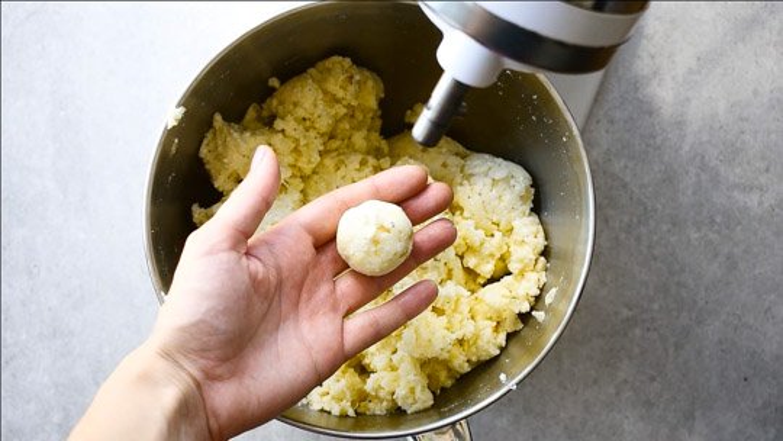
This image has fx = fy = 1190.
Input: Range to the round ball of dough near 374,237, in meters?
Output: about 0.536 m
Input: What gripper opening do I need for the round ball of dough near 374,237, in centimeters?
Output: about 3.5 cm
